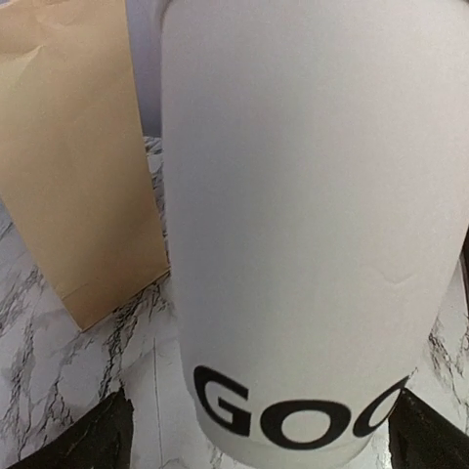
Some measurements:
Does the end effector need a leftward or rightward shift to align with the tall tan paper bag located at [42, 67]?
left
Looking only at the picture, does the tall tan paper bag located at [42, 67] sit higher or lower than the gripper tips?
higher
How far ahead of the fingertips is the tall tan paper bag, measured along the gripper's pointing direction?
10.9 centimetres
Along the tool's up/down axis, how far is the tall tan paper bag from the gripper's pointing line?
up by 11.7 centimetres
